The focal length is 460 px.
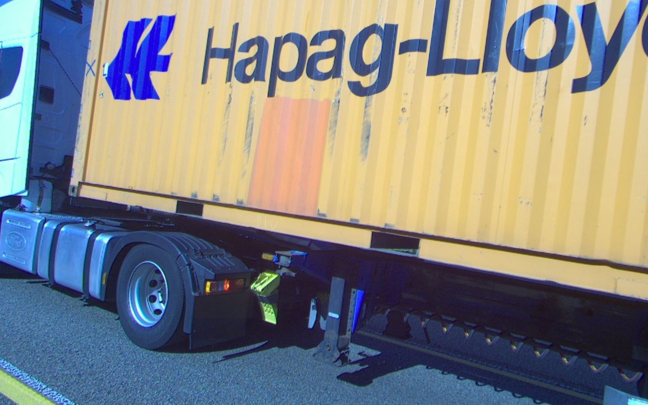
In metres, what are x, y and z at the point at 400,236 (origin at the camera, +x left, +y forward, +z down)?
(-0.51, 3.02, 0.22)

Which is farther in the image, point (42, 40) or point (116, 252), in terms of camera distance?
point (42, 40)

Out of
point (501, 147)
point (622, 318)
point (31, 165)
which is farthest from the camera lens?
point (31, 165)

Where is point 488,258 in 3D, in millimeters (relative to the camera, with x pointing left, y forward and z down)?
(-998, 2702, 328)

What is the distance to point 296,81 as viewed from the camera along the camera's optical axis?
12.0 feet

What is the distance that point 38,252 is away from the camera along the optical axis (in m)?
5.46

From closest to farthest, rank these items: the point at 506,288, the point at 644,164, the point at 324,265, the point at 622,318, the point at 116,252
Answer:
1. the point at 644,164
2. the point at 622,318
3. the point at 506,288
4. the point at 324,265
5. the point at 116,252

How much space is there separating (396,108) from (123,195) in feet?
10.1

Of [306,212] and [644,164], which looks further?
[306,212]

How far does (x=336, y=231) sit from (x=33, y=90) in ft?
15.5

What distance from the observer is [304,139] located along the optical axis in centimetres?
354

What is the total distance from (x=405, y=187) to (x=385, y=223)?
277 millimetres

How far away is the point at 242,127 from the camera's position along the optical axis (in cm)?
392

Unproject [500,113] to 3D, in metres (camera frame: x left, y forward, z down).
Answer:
(-1.05, 2.68, -0.51)

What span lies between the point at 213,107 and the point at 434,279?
239 cm

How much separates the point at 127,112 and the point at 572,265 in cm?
433

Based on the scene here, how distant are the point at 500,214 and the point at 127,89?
3.95 meters

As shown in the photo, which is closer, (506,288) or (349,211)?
(349,211)

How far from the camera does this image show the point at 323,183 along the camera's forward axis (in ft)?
11.2

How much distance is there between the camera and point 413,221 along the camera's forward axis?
2959 millimetres

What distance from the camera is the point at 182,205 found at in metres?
4.31

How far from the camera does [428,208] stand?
292cm

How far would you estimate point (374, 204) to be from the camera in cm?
314
